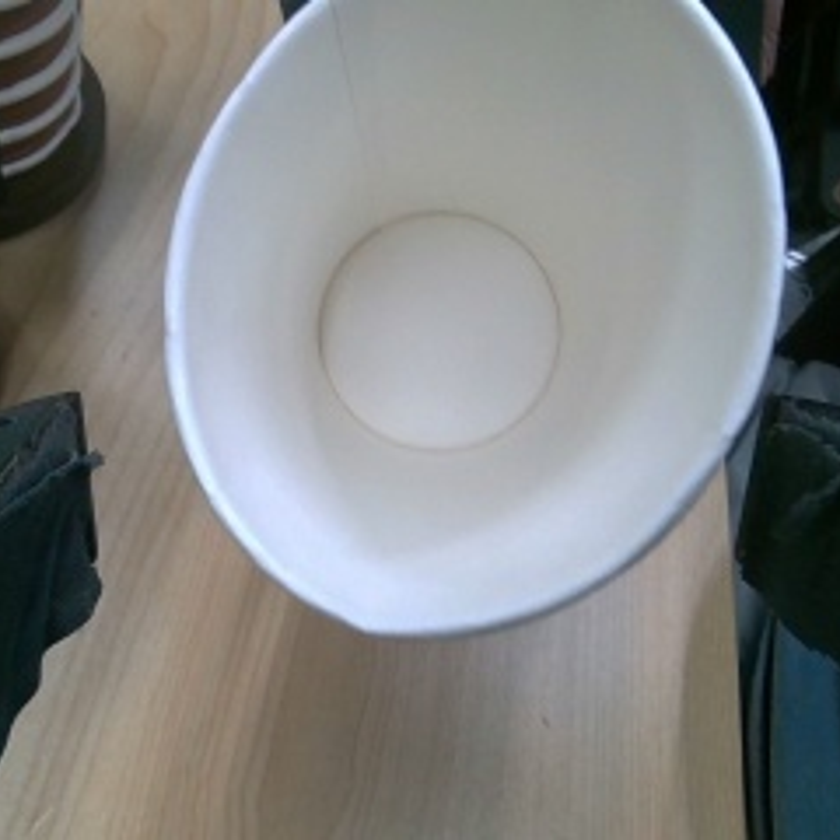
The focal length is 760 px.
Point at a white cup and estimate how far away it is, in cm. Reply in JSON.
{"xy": [477, 253], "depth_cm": 13.3}
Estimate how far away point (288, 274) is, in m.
0.12
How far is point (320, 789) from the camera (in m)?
0.18
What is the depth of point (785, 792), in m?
0.20
